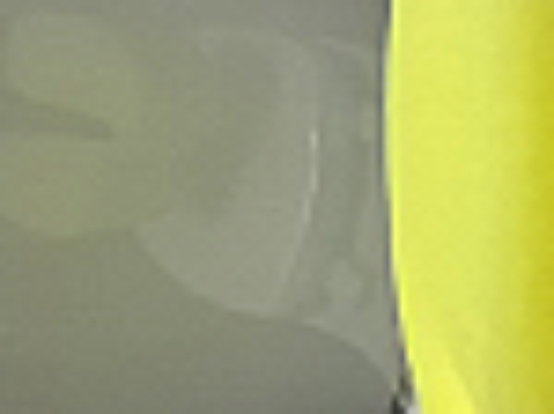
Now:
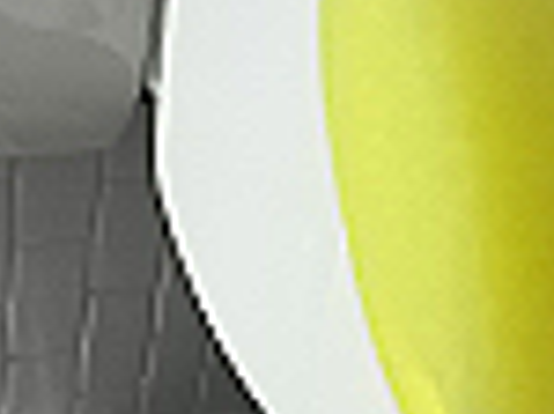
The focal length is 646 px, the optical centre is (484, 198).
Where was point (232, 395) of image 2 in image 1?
out of view
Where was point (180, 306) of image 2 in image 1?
out of view
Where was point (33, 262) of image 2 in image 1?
out of view
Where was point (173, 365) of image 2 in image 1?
out of view
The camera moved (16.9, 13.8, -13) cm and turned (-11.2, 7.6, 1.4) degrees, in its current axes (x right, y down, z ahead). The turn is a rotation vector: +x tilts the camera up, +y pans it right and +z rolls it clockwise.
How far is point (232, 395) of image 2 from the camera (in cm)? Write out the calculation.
Same point in image 1: out of view, so can't triangulate
Depth by eye ≈ 99.6 cm
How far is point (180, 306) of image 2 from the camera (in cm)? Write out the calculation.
Same point in image 1: out of view, so can't triangulate
Depth by eye ≈ 85.8 cm
